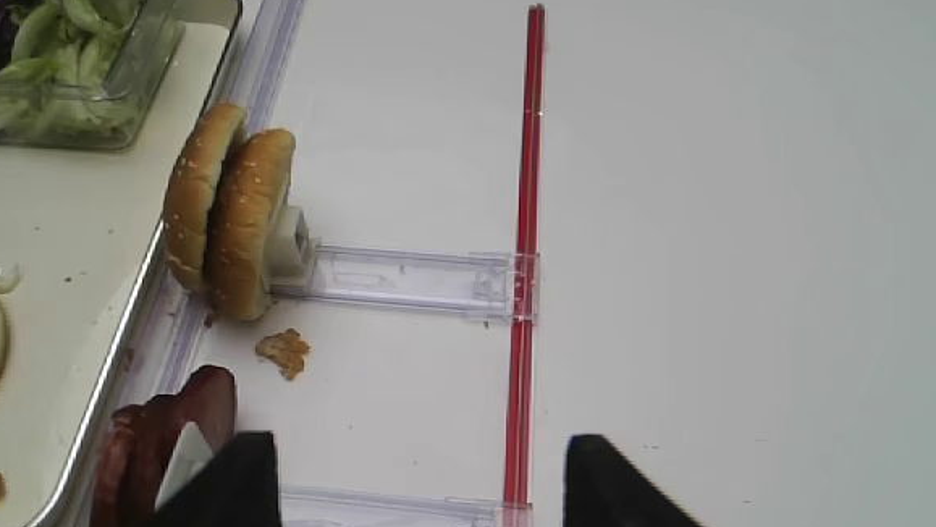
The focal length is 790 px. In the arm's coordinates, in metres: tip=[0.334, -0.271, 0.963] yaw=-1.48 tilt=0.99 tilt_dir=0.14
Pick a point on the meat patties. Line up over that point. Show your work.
Meat patties: pixel (160, 445)
Where the gripper would land: below the picture
Error right in the picture ≈ -0.106 m
Error up in the picture ≈ 0.077 m
Picture right, in the arm's axes = (cos(yaw), sin(yaw)) = (cos(-1.48), sin(-1.48)) = (0.091, -0.996)
Picture up, in the arm's axes = (-sin(yaw), cos(yaw)) = (0.996, 0.091)
Move = error right * picture right + error up * picture up = -0.106 * (0.091, -0.996) + 0.077 * (0.996, 0.091) = (0.067, 0.113) m
Target = tip + move = (0.334, -0.271) + (0.067, 0.113) = (0.401, -0.158) m
Length of the move = sqrt(0.067^2 + 0.113^2) = 0.131 m
Lined up before moving (within 0.02 m)? 0.131 >= 0.02, so no
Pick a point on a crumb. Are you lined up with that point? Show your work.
Crumb: pixel (286, 349)
Where the gripper would land: below the picture
Error right in the picture ≈ -0.078 m
Error up in the picture ≈ 0.148 m
Picture right, in the arm's axes = (cos(yaw), sin(yaw)) = (cos(-1.48), sin(-1.48)) = (0.091, -0.996)
Picture up, in the arm's axes = (-sin(yaw), cos(yaw)) = (0.996, 0.091)
Move = error right * picture right + error up * picture up = -0.078 * (0.091, -0.996) + 0.148 * (0.996, 0.091) = (0.140, 0.091) m
Target = tip + move = (0.334, -0.271) + (0.140, 0.091) = (0.474, -0.180) m
Length of the move = sqrt(0.140^2 + 0.091^2) = 0.167 m
Lined up (within 0.02 m)? 0.167 >= 0.02, so no
